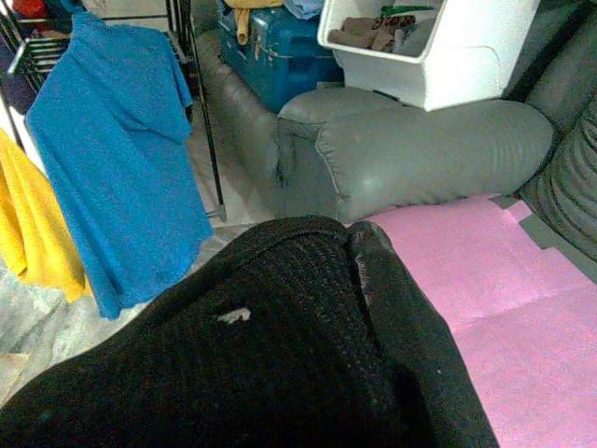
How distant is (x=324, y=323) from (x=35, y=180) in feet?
2.30

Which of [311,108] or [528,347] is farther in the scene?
[311,108]

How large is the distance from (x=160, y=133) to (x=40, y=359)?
651 mm

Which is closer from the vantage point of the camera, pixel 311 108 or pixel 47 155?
pixel 47 155

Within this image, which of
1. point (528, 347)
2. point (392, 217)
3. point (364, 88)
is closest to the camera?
point (528, 347)

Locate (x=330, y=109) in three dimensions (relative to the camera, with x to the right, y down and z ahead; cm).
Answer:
(6.8, -25.5, 86.6)

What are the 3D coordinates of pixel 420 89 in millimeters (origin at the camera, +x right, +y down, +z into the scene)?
(262, -288, 823)

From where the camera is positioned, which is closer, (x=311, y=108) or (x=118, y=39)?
(x=118, y=39)

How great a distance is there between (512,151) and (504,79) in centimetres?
21.7

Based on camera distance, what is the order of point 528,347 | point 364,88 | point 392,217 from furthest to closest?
point 364,88
point 392,217
point 528,347

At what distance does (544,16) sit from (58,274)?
1180mm

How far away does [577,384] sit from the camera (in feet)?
1.71

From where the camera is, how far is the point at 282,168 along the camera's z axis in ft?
3.40

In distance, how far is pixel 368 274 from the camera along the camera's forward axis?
6.7 centimetres

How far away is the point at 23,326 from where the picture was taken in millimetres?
985

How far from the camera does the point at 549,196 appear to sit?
81.8 centimetres

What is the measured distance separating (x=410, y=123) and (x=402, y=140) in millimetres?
63

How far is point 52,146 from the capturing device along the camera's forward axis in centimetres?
57.7

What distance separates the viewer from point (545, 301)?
63.3cm

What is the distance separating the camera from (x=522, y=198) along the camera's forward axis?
2.864ft

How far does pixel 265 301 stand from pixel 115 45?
0.76 metres

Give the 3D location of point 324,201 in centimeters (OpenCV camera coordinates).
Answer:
(5.0, -4.1, 82.9)

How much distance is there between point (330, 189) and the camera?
772mm
